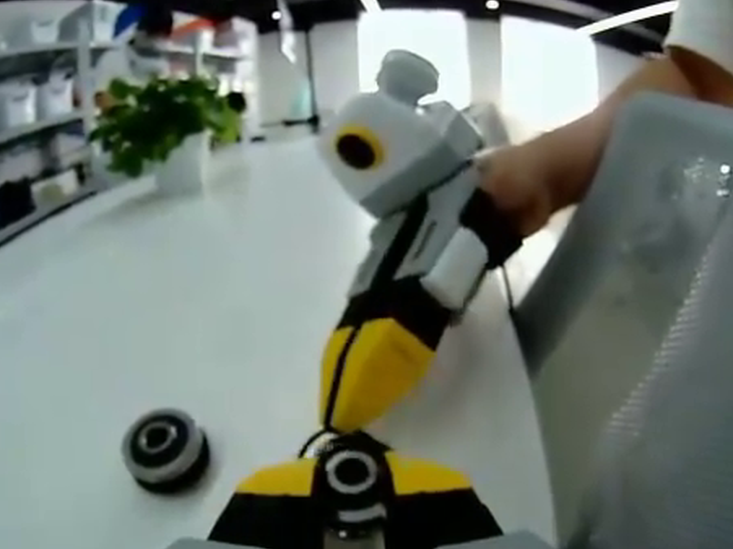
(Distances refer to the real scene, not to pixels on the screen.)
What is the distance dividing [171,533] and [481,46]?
5.449 meters

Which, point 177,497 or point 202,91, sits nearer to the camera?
point 177,497

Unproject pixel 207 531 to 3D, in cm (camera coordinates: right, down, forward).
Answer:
(-6.3, 10.3, 10.0)

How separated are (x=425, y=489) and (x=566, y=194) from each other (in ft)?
0.722

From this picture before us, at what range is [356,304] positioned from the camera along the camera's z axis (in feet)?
0.561

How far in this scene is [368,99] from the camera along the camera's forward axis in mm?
160

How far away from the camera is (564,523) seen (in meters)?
0.106

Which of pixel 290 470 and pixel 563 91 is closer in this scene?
pixel 290 470

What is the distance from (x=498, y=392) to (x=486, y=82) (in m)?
5.192

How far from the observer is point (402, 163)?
0.549ft

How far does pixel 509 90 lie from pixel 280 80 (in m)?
3.280

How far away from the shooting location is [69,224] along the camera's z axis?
60.9cm

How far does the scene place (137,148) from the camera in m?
0.586

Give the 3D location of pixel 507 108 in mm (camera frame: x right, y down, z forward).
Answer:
(2047, -2409, 4282)

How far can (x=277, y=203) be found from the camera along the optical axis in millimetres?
522

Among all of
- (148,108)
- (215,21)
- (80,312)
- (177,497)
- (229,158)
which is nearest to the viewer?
(177,497)

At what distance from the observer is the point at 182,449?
0.118m

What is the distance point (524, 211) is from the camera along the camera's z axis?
20.6cm

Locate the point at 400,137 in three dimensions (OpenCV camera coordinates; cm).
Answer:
(1.7, -6.7, 16.0)

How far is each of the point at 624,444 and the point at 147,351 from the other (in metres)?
0.295

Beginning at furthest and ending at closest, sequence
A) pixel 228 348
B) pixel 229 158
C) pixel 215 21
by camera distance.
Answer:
pixel 215 21
pixel 229 158
pixel 228 348

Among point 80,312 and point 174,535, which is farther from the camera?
point 80,312

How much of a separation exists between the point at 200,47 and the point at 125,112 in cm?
307.6
